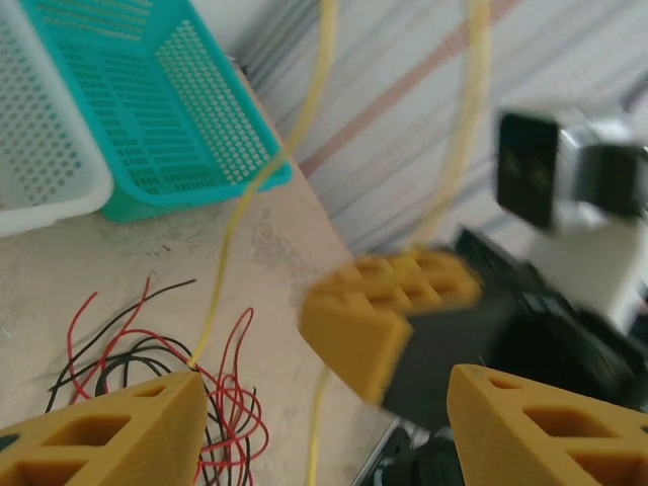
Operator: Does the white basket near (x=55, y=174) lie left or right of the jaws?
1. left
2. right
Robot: 1
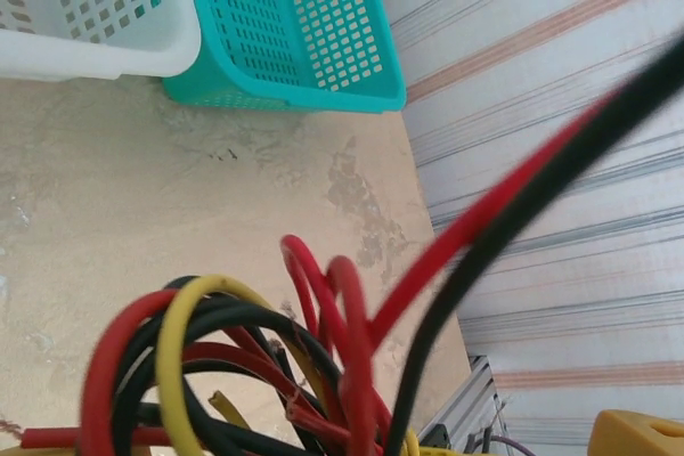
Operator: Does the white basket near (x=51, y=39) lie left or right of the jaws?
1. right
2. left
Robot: 2
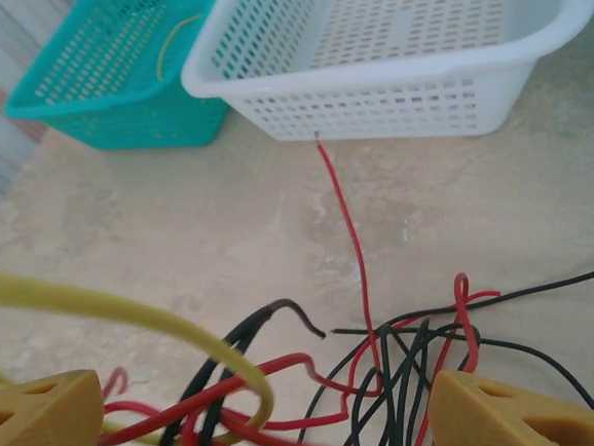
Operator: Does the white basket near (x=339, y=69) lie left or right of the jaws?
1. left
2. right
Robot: 2
